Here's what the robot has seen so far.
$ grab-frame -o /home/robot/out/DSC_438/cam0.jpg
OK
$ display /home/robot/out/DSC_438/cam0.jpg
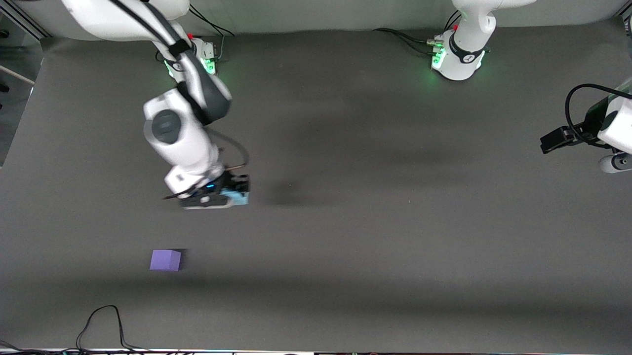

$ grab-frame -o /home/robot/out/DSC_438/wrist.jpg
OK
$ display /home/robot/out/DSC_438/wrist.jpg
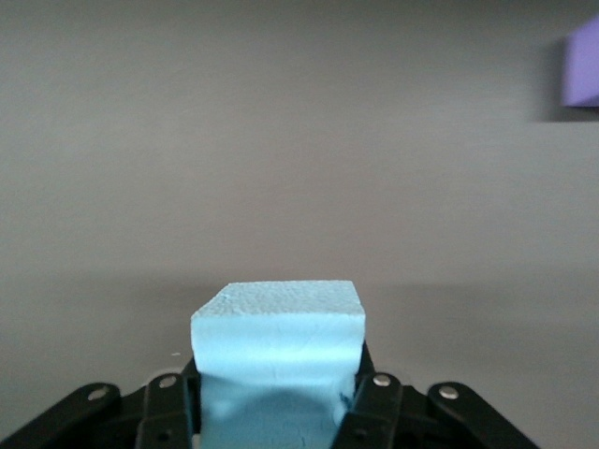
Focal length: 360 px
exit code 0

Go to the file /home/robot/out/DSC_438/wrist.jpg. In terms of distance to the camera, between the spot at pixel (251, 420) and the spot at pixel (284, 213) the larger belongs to the spot at pixel (284, 213).
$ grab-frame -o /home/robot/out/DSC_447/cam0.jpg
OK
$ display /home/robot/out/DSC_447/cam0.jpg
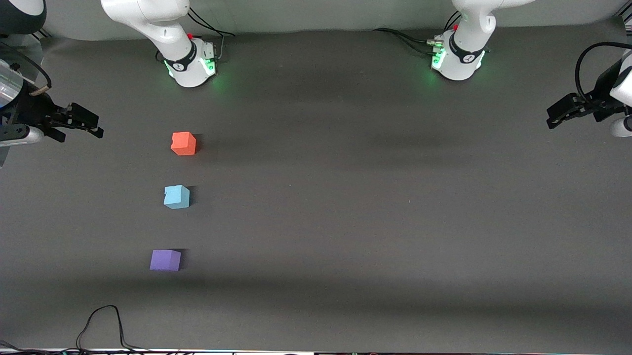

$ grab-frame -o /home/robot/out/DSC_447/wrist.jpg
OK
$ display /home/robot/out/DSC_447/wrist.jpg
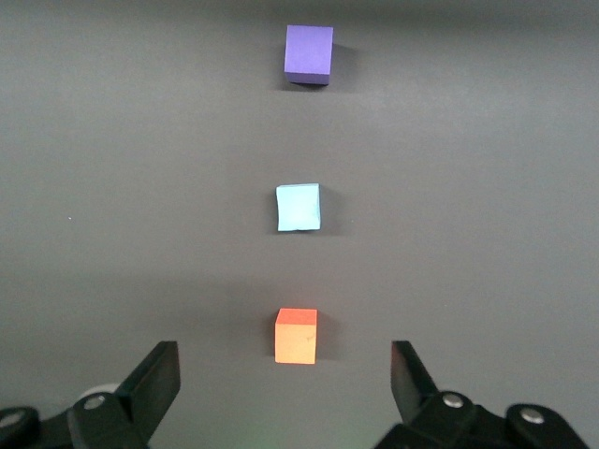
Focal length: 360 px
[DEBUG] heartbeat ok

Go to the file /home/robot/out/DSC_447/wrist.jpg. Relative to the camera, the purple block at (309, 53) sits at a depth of 18.8 in.
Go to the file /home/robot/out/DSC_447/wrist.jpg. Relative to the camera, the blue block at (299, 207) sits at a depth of 21.4 in.
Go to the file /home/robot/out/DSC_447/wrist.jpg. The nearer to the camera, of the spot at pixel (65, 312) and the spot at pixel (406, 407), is the spot at pixel (406, 407).
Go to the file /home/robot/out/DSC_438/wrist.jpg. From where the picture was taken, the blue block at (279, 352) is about 4.6 in away.
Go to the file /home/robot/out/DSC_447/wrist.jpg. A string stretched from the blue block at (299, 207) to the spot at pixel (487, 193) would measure 11.3 in.
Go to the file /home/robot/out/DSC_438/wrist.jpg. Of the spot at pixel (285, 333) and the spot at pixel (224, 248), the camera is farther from the spot at pixel (224, 248).
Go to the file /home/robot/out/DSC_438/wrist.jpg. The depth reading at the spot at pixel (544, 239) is 12.5 in.
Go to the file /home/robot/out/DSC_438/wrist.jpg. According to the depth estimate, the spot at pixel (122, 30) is 13.0 in from the camera.
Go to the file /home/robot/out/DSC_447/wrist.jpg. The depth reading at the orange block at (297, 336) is 21.4 in.
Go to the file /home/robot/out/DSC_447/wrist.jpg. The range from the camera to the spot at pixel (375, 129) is 21.5 in.
